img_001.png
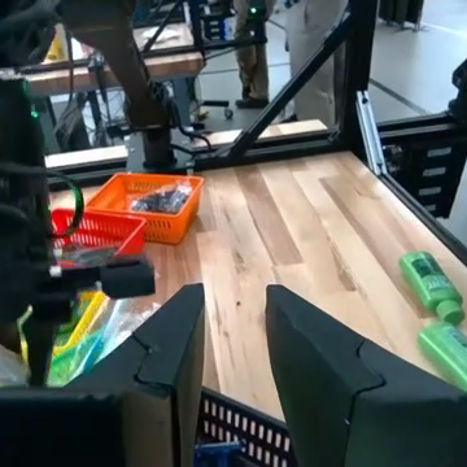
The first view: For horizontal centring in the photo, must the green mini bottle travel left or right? left
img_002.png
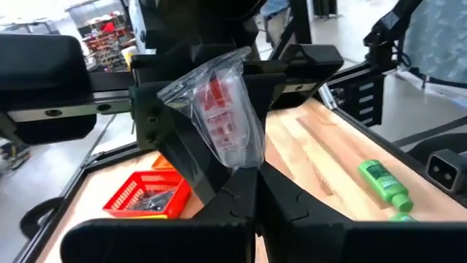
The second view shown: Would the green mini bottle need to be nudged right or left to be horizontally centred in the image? left
